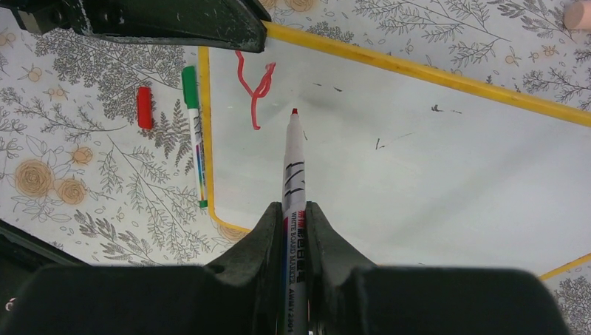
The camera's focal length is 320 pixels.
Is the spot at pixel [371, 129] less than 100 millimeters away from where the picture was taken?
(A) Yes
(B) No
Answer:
B
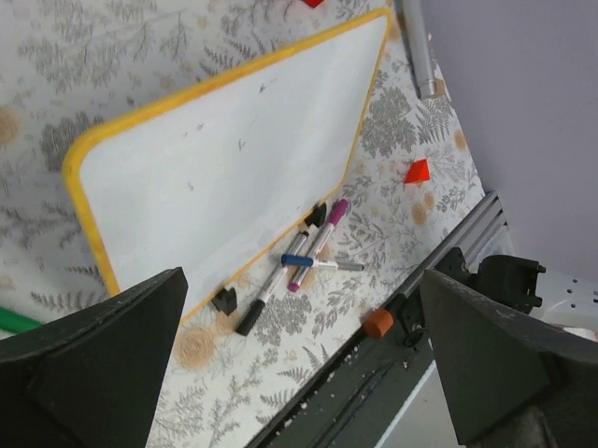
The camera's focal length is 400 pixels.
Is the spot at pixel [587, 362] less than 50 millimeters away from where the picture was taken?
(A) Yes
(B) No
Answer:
B
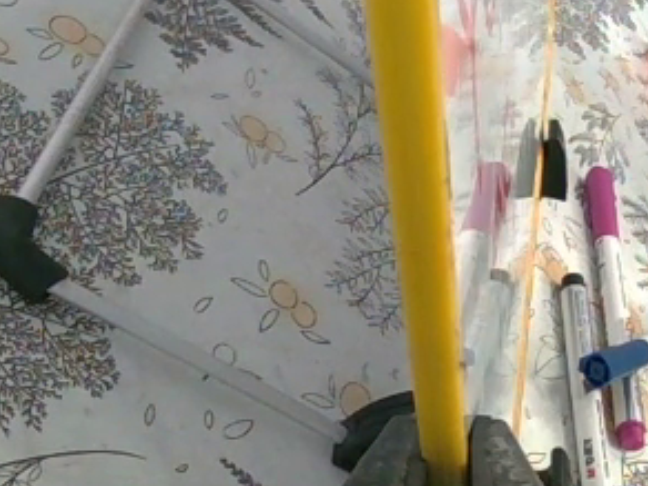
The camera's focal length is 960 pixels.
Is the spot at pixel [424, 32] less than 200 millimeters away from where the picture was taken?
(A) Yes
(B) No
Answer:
A
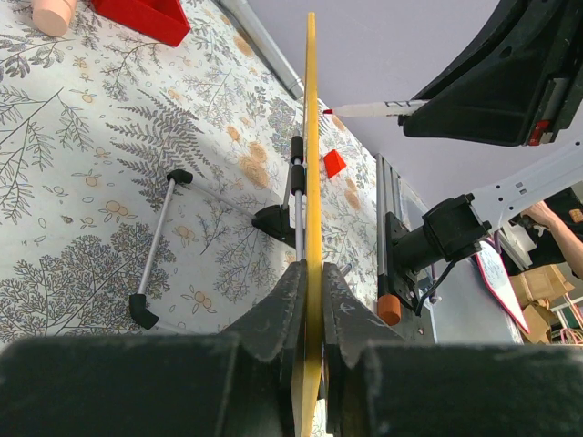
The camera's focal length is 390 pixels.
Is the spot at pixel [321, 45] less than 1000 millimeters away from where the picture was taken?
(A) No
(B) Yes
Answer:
B
